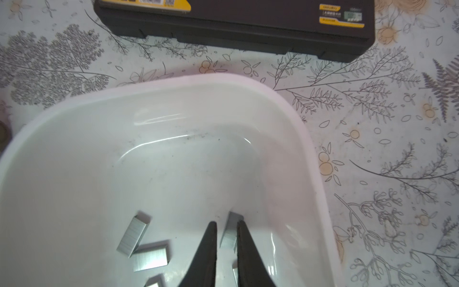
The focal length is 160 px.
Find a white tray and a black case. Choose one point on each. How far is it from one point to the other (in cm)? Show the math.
White tray: at (185, 150), depth ≈ 14.4 cm
Black case: at (271, 26), depth ≈ 13.7 cm
Gap across the image ≈ 12.4 cm
Depth gap = 14.4 - 13.7 = 0.7 cm
Distance = √(gap across the image² + depth gap²) = √(12.4² + 0.7²) = 12.4 cm
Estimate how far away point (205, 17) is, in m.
0.14
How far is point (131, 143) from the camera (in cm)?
14.0
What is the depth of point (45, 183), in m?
0.09
